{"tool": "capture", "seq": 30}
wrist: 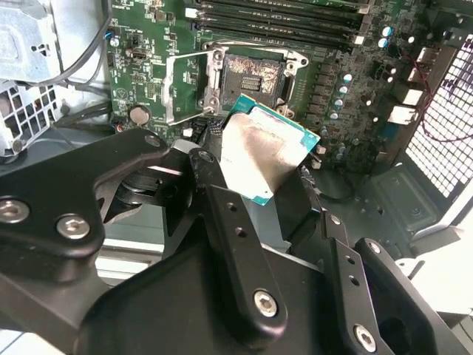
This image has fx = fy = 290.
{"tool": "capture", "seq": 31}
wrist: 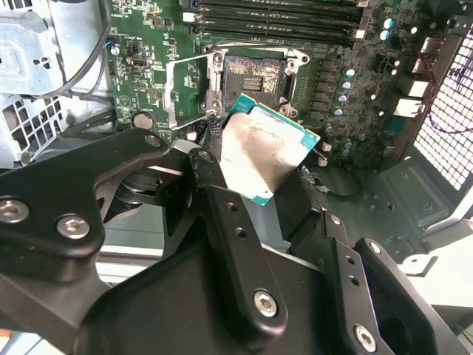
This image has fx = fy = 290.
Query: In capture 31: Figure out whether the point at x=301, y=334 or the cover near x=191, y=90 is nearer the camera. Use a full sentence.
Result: Between the cover near x=191, y=90 and the point at x=301, y=334, the one that comes first in depth is the point at x=301, y=334.
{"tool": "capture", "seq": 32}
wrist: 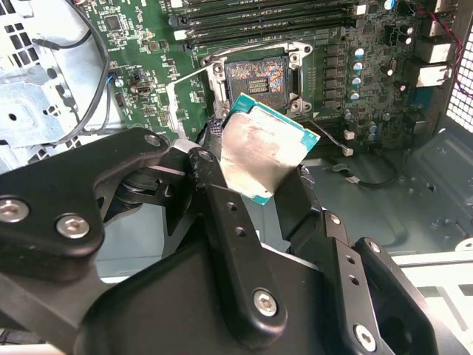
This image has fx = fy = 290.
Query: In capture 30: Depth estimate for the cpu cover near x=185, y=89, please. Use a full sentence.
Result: From the look of it, the cpu cover near x=185, y=89 is 30.1 cm from the camera.
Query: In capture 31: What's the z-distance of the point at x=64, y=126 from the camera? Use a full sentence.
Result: Seen from the camera, the point at x=64, y=126 lies at a depth of 32.9 cm.
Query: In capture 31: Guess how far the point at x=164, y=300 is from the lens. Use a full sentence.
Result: The estimated depth of the point at x=164, y=300 from the camera is 6.0 cm.
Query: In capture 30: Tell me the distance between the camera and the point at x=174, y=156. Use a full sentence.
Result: Measured from the camera, the point at x=174, y=156 is 11.2 cm away.
